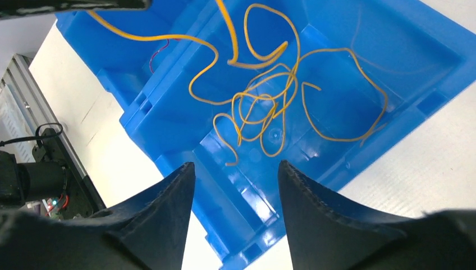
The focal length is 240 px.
(1) Does the blue bin at (413, 48) appear on the left or right relative to the tool tip?
Solution: right
(2) How far must I push the gripper forward so the fingertips line up with the blue bin at (413, 48)? Write numbers in words.
Solution: five centimetres
